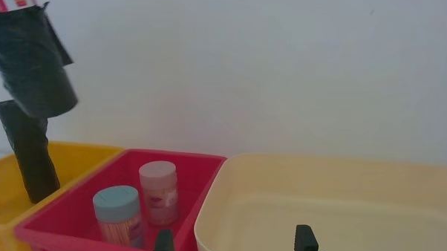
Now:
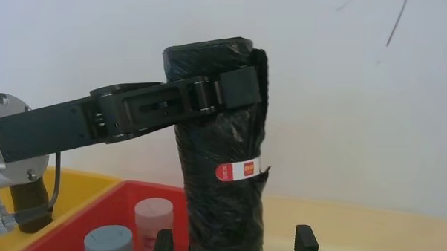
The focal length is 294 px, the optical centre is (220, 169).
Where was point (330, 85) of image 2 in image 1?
[326, 38]
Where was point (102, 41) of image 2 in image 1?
[94, 9]
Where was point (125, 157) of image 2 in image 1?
[126, 127]
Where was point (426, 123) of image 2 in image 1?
[425, 71]
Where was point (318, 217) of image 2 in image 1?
[319, 172]
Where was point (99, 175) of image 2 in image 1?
[103, 145]
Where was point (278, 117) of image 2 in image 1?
[275, 75]
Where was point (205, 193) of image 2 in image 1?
moved
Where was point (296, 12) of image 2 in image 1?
out of view
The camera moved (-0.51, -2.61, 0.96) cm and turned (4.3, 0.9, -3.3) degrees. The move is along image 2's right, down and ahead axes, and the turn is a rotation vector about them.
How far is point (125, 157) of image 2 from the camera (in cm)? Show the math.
In image 1: (126, 127)
Lens distortion: small
Corrected for the turn = (126, 127) rotated by (-4.3, -0.9, 3.3) degrees = (124, 144)
Shift in y = 144 − 157 = -13 px
Pixels from centre = 144 − 169 = -25 px
Depth = (focal length × move down − pixels from centre × move ahead) / shift = (294 × (-2.61) − (-25) × 0.96) / (-13) = (-767.34 − (-24)) / (-13) = -743.34 / (-13) = 57.2 cm
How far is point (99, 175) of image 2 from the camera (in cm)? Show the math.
In image 1: (103, 145)
Lens distortion: small
Corrected for the turn = (103, 145) rotated by (-4.3, -0.9, 3.3) degrees = (99, 160)
Shift in y = 160 − 175 = -15 px
Pixels from centre = 160 − 169 = -9 px
Depth = (focal length × move down − pixels from centre × move ahead) / shift = (294 × (-2.61) − (-9) × 0.96) / (-15) = (-767.34 − (-8.64)) / (-15) = -758.7 / (-15) = 50.6 cm
